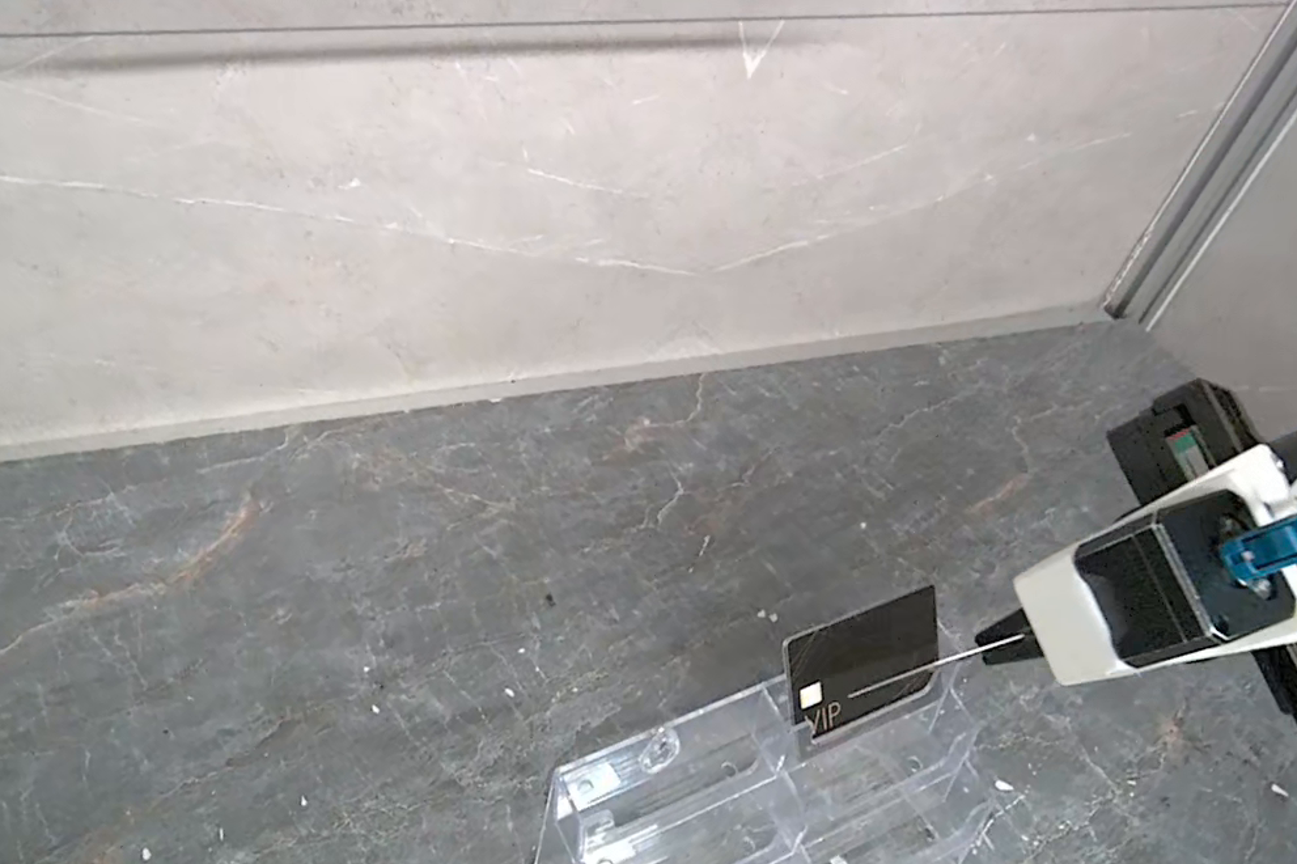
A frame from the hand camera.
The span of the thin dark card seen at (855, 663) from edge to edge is 4.4 centimetres.
